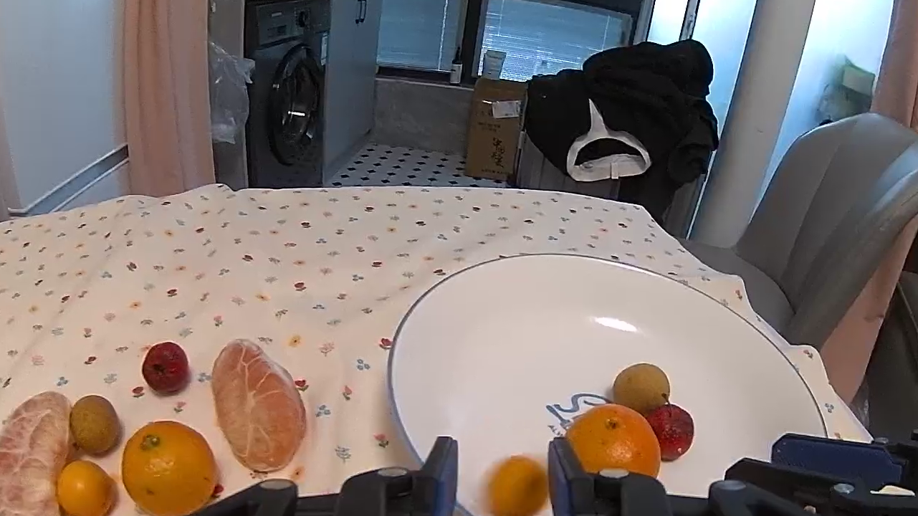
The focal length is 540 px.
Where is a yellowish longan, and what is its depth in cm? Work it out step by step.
Position in the image: (641, 386)
Edges: (616, 376), (668, 398)
Apparent span = √((668 - 616)² + (398 - 376)²) = 56 px
Actual span ≈ 2.8 cm
Depth = focal length × actual span / apparent span = 540 × 2.8 / 56 = 27.0 cm
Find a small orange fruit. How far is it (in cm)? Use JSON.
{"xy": [518, 487], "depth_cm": 14.4}
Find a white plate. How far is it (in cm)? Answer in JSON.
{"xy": [481, 303], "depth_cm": 27.4}
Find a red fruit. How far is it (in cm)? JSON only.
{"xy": [165, 365], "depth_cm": 21.5}
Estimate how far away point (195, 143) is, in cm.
102.8
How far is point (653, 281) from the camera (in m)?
0.305
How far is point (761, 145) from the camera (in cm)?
107.2
